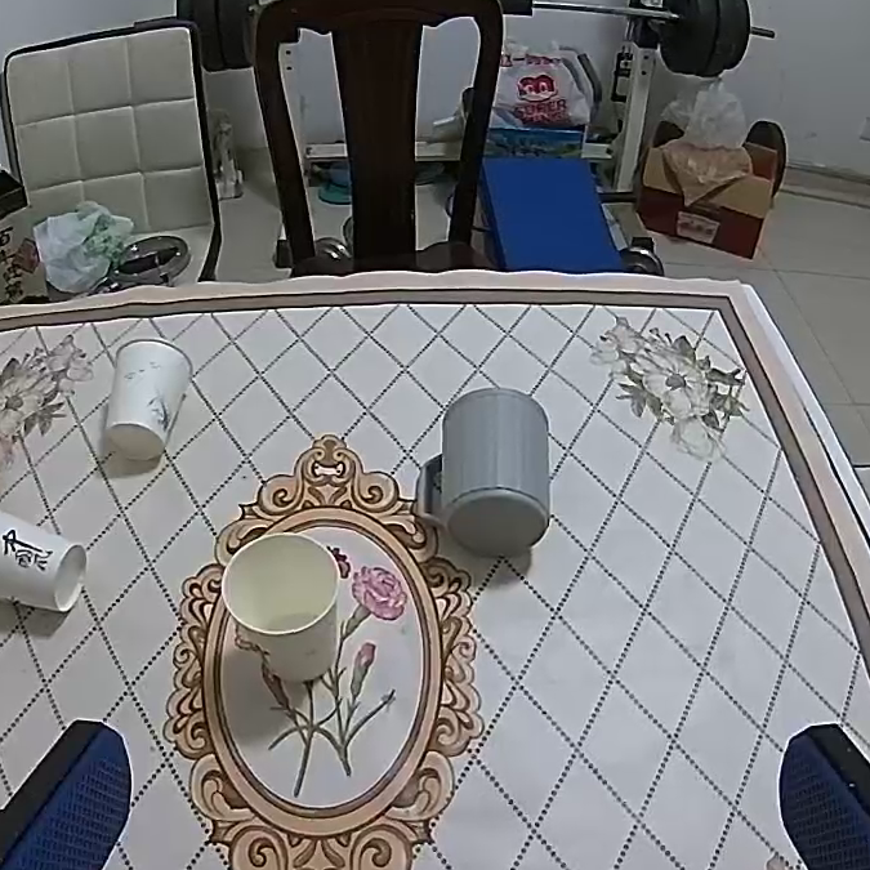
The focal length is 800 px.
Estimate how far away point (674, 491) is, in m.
0.65
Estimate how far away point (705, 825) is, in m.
0.47
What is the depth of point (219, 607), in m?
0.56
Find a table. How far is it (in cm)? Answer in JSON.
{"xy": [667, 686], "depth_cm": 53.3}
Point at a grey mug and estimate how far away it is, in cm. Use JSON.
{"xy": [495, 469], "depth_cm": 55.4}
